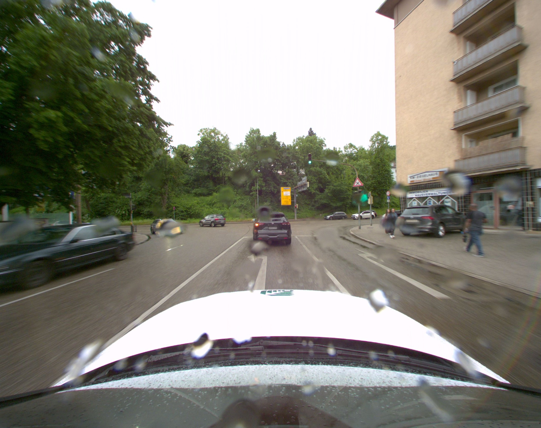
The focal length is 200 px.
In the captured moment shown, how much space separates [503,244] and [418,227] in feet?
9.37

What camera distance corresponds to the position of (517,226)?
11019 millimetres

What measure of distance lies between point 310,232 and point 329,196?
29855mm

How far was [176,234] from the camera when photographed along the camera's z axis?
60.2 feet

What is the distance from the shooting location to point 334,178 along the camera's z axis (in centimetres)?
4522

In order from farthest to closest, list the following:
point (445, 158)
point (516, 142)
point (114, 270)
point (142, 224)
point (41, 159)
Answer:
point (142, 224)
point (445, 158)
point (516, 142)
point (41, 159)
point (114, 270)

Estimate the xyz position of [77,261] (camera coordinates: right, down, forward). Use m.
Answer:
(-5.62, 1.37, 5.79)

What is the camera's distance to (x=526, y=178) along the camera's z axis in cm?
979

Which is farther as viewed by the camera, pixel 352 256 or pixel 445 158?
pixel 445 158

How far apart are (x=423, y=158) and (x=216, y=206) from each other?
1489 inches

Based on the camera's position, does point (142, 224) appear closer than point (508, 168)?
No

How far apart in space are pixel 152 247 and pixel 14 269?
648cm

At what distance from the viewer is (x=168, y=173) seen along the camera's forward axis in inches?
1584

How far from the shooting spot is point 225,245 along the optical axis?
1012cm

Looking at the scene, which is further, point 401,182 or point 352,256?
point 401,182

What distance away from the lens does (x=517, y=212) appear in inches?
426

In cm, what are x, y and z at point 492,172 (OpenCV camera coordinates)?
(1142, -207, 1058)

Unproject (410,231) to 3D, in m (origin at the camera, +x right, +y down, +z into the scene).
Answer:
(7.06, 0.94, 10.50)

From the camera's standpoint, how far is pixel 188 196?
50.6 metres

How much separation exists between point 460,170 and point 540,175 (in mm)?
2901

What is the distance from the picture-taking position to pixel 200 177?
163 ft

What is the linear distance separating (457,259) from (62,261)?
442 inches

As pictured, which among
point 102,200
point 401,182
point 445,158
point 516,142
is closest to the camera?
point 516,142
